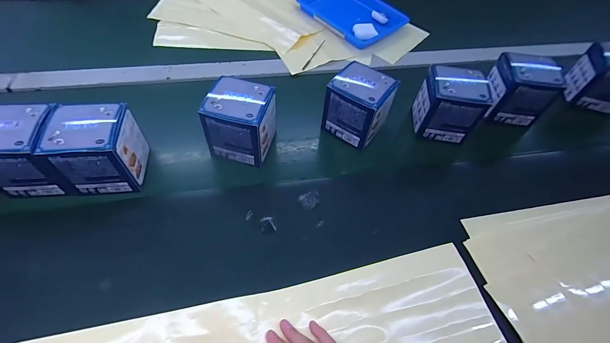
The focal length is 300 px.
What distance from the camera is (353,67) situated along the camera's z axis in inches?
17.90

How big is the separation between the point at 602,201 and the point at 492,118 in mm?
206

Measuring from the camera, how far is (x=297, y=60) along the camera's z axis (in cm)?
59.2

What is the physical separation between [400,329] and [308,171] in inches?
9.74

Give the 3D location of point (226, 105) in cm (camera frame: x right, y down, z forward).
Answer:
(-10.2, -8.6, 39.1)

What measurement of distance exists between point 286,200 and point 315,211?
0.044 metres

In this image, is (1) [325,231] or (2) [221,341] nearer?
(2) [221,341]

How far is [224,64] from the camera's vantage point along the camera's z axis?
58.1cm

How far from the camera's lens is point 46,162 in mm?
347

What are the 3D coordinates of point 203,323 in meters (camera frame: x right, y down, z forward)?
(-0.107, 0.161, 0.317)

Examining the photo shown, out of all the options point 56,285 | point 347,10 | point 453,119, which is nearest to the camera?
point 56,285

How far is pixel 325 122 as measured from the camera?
0.488 m

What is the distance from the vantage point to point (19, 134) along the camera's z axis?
342mm

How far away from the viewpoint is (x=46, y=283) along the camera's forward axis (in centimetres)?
34.7

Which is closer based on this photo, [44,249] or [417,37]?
[44,249]

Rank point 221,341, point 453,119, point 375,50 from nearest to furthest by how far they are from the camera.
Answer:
point 221,341 → point 453,119 → point 375,50

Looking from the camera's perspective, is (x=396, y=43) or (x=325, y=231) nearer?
(x=325, y=231)

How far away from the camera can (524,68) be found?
47.0 cm

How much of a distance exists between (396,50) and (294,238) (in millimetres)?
461

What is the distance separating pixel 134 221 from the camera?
1.298 ft

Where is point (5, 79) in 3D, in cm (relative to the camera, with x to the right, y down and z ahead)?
(-51.7, -15.8, 51.8)

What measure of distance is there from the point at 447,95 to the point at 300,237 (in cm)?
28.9

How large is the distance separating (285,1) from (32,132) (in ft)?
1.935
